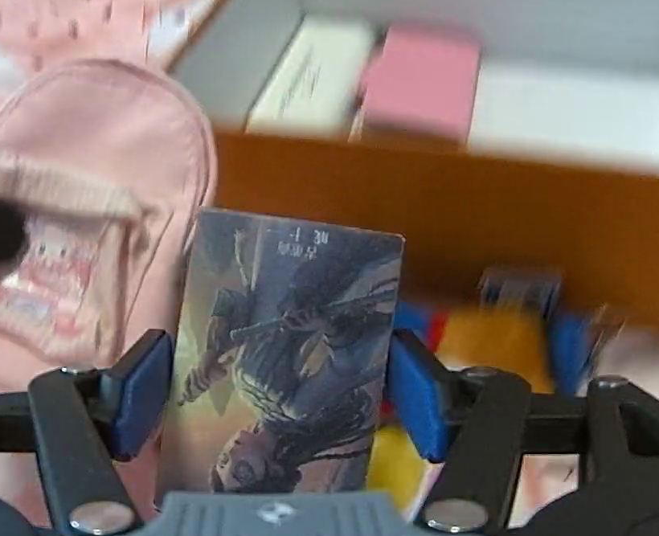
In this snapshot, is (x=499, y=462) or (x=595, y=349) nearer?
(x=499, y=462)

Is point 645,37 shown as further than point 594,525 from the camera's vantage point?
Yes

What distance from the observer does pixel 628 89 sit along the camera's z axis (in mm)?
374

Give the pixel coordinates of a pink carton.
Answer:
[423, 78]

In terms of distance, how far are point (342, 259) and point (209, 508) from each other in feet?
0.270

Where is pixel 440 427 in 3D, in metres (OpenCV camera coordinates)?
(0.018, 0.026, 0.094)

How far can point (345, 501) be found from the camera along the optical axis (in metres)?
0.064

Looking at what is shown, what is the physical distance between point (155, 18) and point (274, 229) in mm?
439

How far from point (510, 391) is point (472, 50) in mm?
349

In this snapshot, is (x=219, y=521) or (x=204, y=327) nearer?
(x=219, y=521)

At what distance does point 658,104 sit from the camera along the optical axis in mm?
361

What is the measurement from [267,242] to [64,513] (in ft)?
0.291

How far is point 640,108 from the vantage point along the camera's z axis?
0.363 meters

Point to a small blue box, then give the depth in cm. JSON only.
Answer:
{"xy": [520, 285], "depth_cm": 28.0}

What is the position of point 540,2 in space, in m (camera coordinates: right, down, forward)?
(0.146, -0.175, 0.363)

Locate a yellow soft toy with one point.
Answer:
(491, 343)

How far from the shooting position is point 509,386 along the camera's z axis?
0.097 meters

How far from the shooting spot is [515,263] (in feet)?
0.913

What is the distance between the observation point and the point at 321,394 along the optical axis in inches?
5.16

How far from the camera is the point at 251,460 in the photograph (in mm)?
128

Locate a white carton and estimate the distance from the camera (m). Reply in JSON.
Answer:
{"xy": [315, 74], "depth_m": 0.398}
